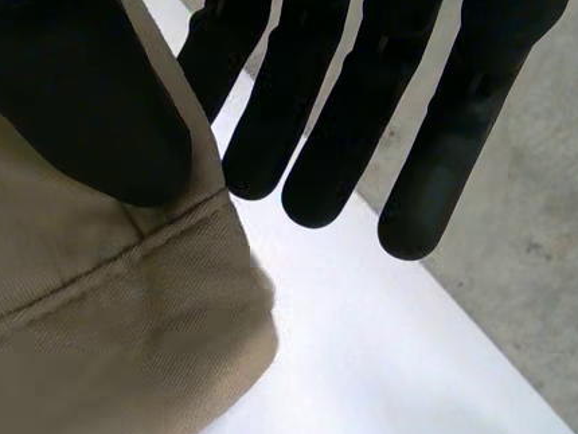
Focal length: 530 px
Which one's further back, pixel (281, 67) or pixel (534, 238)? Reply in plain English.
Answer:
Ranking pixel (281, 67) and pixel (534, 238) by depth, the farther comes out as pixel (534, 238).
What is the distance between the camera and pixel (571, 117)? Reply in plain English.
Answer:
The image puts pixel (571, 117) at a depth of 57.5 centimetres.
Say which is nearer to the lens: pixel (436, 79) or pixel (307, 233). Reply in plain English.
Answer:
In this photo, of pixel (436, 79) and pixel (307, 233), the one closer to the camera is pixel (307, 233).
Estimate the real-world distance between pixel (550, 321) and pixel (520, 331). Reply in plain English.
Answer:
Pixel (550, 321) and pixel (520, 331) are 3.3 centimetres apart.
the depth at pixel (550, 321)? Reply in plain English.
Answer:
The estimated depth of pixel (550, 321) from the camera is 61.8 centimetres.
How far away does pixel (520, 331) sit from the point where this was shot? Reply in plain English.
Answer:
Judging by eye, pixel (520, 331) is 63.1 centimetres from the camera.
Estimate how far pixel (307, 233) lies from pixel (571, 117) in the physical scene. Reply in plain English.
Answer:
distance from pixel (571, 117) to pixel (307, 233) is roughly 32.8 centimetres
